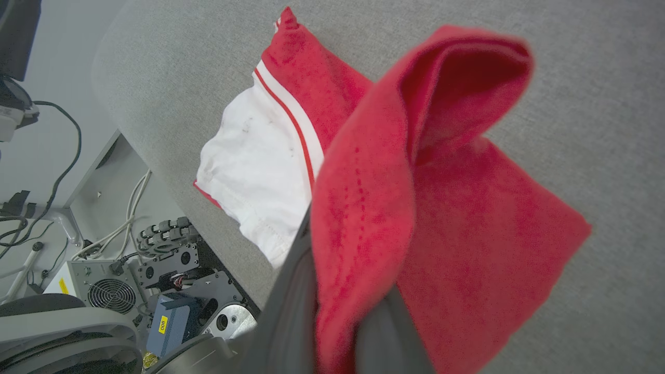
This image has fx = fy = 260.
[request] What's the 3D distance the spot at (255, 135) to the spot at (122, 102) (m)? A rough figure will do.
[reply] 0.28
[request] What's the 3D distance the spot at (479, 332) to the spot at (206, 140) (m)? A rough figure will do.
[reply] 0.28
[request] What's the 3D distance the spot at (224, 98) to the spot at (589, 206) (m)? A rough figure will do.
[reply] 0.30
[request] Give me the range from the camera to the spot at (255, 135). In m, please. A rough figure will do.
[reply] 0.21
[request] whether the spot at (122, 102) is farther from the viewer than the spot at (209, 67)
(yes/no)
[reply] Yes
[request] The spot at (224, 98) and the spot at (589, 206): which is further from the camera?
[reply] spot at (224, 98)
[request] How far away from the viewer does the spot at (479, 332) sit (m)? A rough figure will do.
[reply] 0.15
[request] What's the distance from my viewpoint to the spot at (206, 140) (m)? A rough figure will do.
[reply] 0.27
